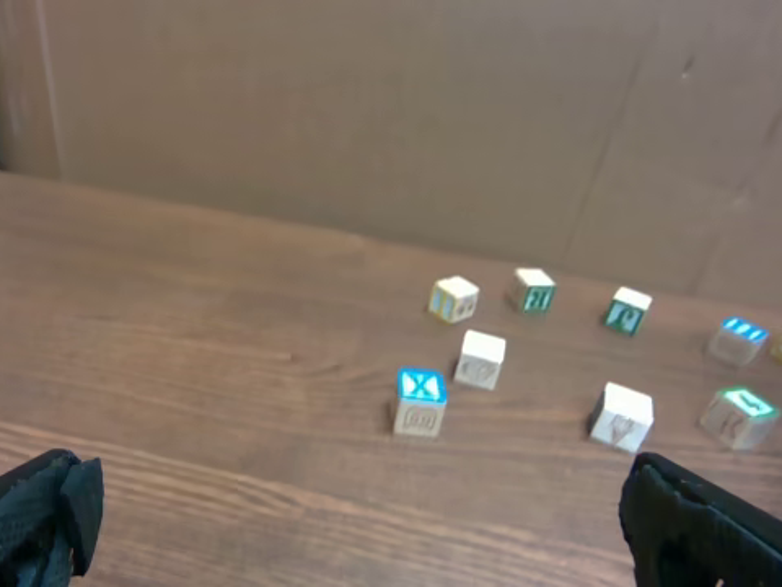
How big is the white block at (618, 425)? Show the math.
Actual size ≈ 4.0 cm
Edges: (612, 446), (631, 390)
Apparent size = √((631 - 612)² + (446 - 390)²) = 59 px
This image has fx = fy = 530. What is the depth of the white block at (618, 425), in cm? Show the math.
Depth = focal length · actual size / apparent size = 530 · 4.0 / 59 = 35.9 cm
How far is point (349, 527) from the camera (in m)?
0.281
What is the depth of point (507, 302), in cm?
52.3
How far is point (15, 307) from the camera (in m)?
0.417
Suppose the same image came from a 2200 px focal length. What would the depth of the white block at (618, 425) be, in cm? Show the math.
Depth = focal length · actual size / apparent size = 2200 · 4.0 / 59 = 149.2 cm
